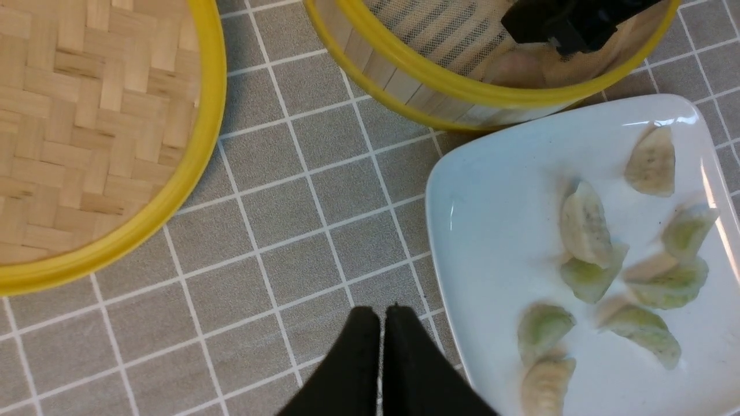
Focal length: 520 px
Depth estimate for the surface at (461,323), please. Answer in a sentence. Relative to the camera, the surface at (461,323) sits at a depth of 34.2 centimetres.
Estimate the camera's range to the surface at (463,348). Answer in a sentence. From where the picture was taken, the surface at (463,348) is about 33.5 centimetres away.
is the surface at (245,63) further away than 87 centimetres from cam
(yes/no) No
